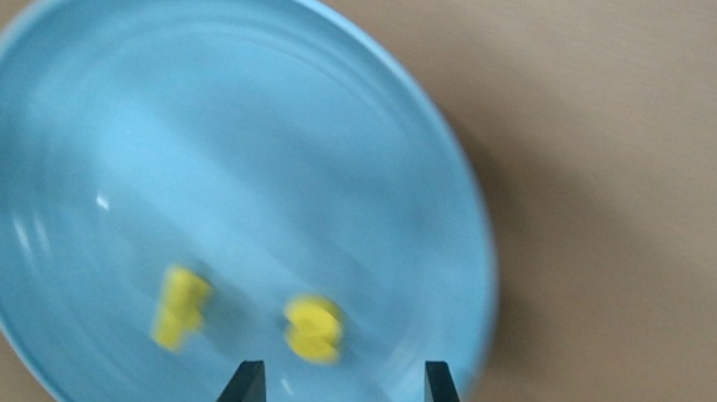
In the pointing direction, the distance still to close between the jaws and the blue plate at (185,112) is 1.7 centimetres.
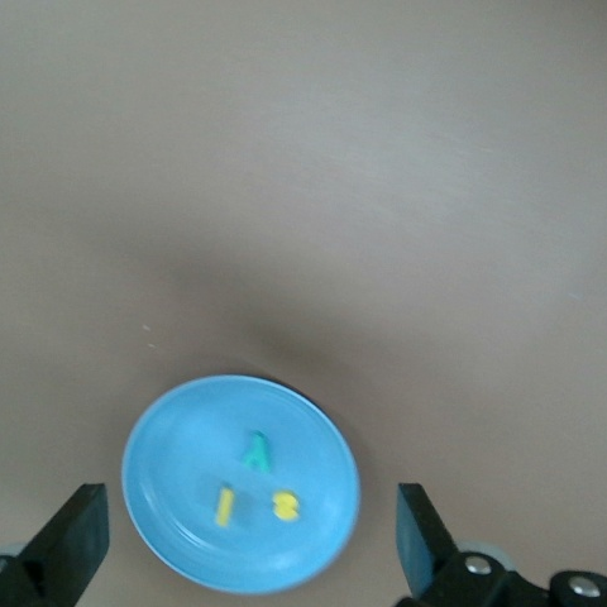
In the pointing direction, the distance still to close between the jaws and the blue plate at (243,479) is 25.6 centimetres.
